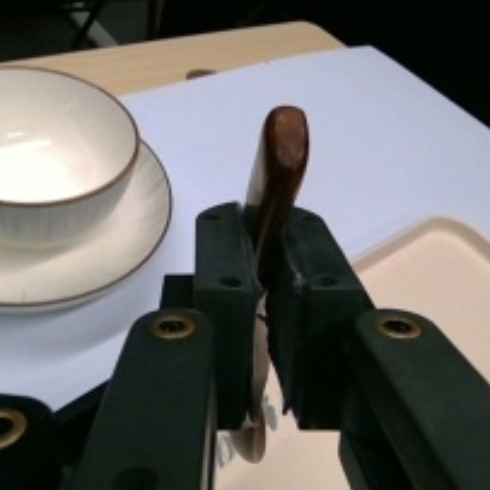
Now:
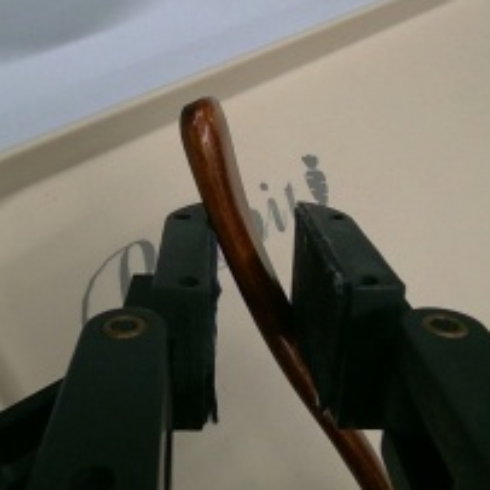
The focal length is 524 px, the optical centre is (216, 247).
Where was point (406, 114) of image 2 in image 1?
hidden
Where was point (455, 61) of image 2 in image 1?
hidden
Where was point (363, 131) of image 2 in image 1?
hidden
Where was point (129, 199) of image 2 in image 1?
hidden
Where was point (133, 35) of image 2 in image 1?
hidden
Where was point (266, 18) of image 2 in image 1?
hidden
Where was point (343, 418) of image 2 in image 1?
on the gripper
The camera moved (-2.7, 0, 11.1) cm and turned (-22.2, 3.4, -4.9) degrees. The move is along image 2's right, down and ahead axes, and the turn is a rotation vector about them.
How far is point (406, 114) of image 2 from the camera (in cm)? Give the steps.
In image 1: hidden, so can't triangulate
Estimated depth ~ 21.2 cm
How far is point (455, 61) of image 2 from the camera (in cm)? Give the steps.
In image 1: hidden, so can't triangulate
Estimated depth ~ 23.2 cm
